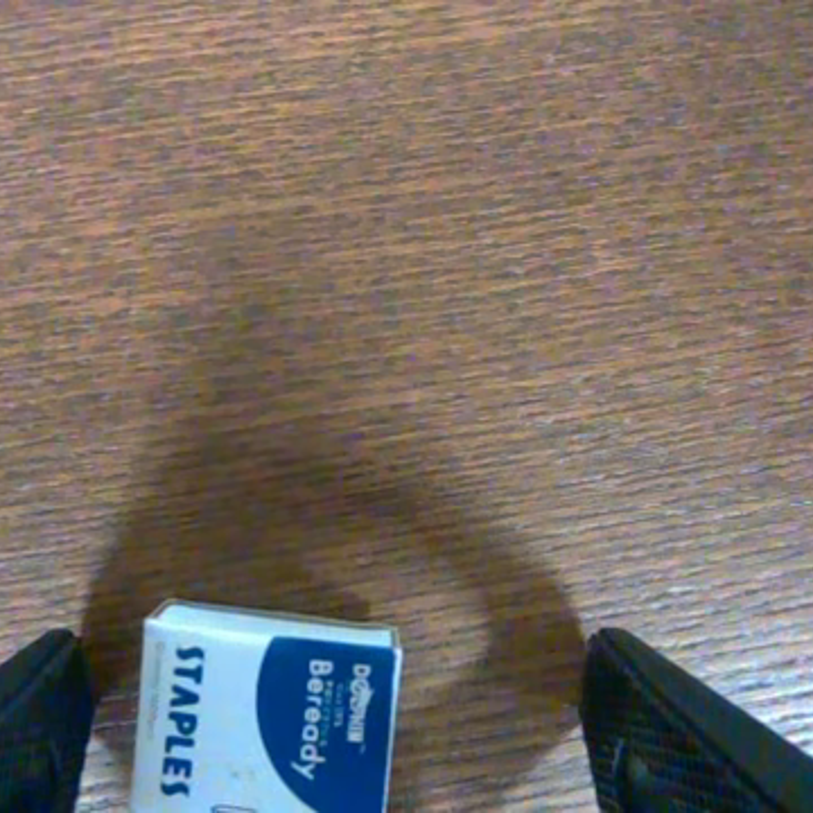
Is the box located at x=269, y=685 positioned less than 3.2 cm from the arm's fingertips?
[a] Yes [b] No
a
